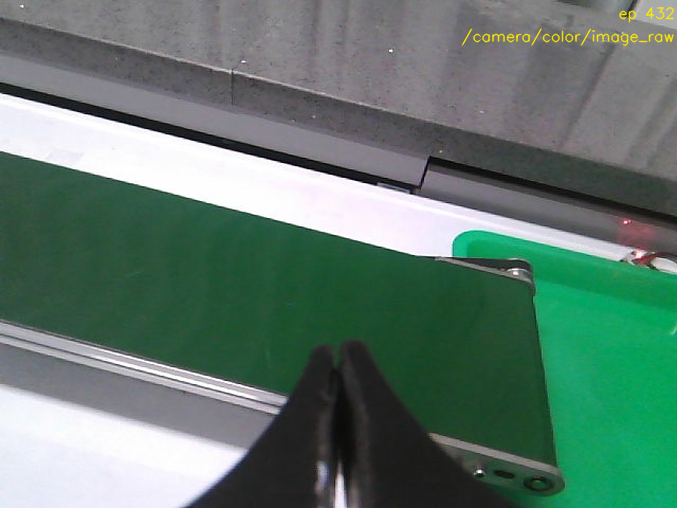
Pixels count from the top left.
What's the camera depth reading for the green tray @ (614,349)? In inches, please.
18 inches
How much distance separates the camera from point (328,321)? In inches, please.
13 inches
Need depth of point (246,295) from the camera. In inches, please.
14 inches
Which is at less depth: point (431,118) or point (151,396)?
point (151,396)
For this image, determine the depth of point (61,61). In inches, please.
22 inches
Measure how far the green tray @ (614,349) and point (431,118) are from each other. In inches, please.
11 inches
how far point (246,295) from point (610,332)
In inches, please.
13 inches
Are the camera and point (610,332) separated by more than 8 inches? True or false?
true
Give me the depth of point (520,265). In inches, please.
16 inches
